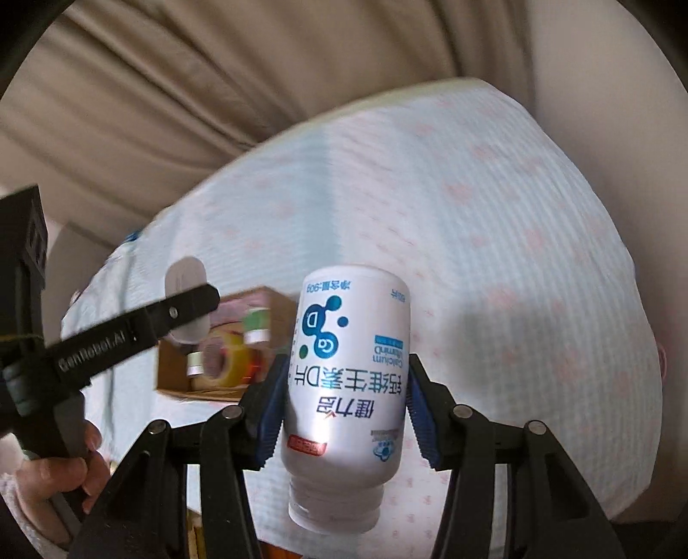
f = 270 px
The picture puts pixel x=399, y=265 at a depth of 41.1 cm.
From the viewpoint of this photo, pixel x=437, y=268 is 38.3 cm away.
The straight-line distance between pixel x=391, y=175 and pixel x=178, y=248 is 67.9 cm.
